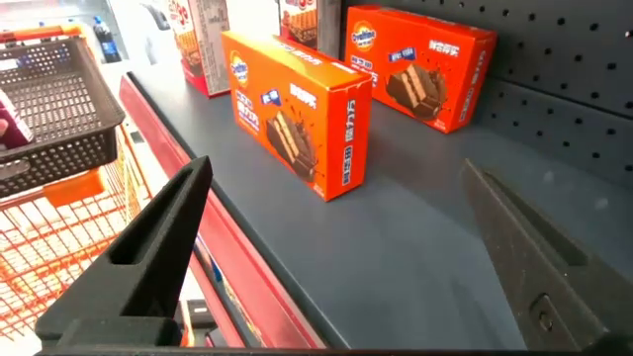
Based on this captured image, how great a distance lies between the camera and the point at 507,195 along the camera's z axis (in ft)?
0.332

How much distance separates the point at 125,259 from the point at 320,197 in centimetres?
20.5

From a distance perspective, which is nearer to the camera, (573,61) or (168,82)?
(573,61)

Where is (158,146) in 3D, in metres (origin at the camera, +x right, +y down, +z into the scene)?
(-0.178, -0.038, 0.363)

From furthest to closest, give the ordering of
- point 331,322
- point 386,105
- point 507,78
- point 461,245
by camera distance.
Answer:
1. point 386,105
2. point 507,78
3. point 461,245
4. point 331,322

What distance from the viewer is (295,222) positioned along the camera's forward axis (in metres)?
0.256

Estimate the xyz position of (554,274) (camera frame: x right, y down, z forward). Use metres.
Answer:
(0.056, 0.022, 0.076)

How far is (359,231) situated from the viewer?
0.250 m

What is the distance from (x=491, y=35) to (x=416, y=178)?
15.6 centimetres

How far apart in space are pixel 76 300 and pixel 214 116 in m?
0.335

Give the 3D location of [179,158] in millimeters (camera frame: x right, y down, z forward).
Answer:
(-135, -21, 316)

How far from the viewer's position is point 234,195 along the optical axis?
27.7 cm

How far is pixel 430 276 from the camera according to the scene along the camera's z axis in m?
0.223

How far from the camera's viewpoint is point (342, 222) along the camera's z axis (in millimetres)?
257

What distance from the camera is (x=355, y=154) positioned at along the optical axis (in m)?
0.265

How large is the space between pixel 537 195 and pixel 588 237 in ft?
0.163

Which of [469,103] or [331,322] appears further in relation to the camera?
[469,103]

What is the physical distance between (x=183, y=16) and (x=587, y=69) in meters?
0.413

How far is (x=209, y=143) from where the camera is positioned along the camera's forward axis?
334 millimetres

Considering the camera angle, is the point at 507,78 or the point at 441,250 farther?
the point at 507,78

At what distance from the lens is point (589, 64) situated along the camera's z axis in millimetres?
272

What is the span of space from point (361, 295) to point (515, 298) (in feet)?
0.425

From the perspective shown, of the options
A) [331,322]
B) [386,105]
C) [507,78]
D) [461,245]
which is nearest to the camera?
[331,322]
